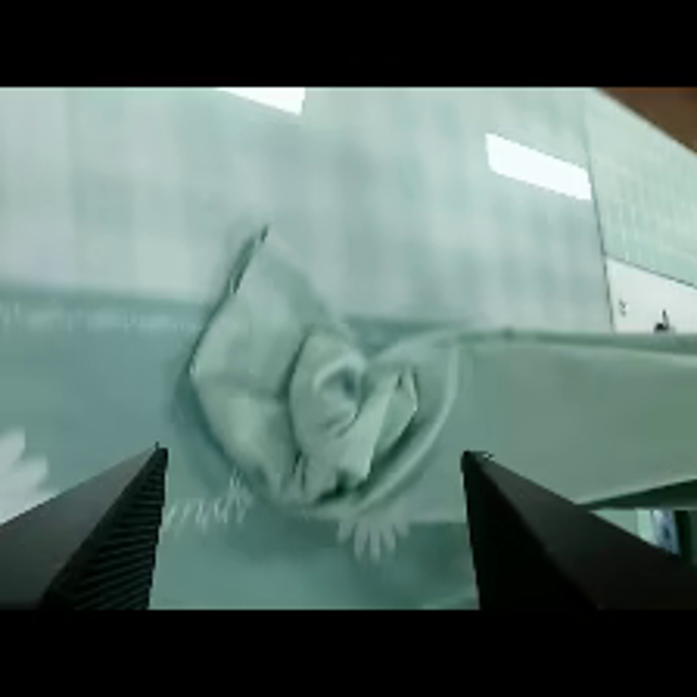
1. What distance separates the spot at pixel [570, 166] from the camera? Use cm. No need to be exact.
94 centimeters
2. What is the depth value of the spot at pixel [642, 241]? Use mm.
1073 millimeters
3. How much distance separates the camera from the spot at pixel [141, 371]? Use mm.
436 millimeters
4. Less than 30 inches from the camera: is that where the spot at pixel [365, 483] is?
yes
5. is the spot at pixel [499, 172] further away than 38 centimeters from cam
yes
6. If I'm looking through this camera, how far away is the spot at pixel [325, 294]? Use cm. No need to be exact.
57 centimeters
